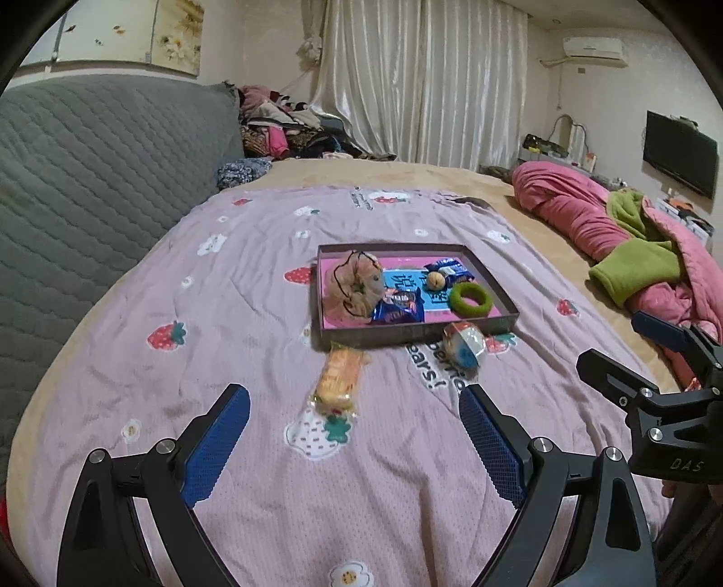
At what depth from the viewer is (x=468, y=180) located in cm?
127.1

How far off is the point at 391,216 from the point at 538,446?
2.277 feet

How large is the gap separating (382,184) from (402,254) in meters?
0.632

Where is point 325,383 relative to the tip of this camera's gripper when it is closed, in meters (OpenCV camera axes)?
(-0.033, 0.042, 0.154)

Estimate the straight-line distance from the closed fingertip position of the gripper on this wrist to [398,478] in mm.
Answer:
154

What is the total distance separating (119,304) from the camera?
37.4cm

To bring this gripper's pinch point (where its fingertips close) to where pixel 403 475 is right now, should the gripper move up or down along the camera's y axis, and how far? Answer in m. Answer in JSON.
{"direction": "down", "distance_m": 0.118}

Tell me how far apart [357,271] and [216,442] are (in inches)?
13.58

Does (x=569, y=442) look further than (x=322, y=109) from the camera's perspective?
No

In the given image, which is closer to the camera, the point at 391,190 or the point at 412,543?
the point at 412,543

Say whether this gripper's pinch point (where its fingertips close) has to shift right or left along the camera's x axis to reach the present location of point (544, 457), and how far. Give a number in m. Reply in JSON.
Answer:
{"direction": "right", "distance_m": 0.056}

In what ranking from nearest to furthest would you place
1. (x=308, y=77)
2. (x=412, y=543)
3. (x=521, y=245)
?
(x=412, y=543) → (x=521, y=245) → (x=308, y=77)

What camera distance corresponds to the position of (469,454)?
23.6 centimetres

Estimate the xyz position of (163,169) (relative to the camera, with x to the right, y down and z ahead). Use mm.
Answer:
(-622, -451, 657)

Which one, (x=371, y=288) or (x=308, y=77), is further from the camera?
(x=308, y=77)

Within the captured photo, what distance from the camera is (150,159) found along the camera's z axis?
22.85 inches

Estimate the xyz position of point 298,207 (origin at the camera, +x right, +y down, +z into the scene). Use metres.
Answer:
(-0.163, -0.286, 0.733)

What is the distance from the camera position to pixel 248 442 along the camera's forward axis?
0.235 m

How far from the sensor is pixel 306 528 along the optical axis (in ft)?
0.582

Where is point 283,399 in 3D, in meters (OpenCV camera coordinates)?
(-0.078, 0.097, 0.282)

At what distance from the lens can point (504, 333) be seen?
15.56 inches

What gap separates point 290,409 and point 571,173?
1.193 m

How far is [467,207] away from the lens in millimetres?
828

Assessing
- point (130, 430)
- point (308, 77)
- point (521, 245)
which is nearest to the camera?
point (130, 430)

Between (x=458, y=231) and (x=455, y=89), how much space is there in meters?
2.554

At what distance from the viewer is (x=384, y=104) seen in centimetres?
209.9

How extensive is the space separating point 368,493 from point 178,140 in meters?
1.146
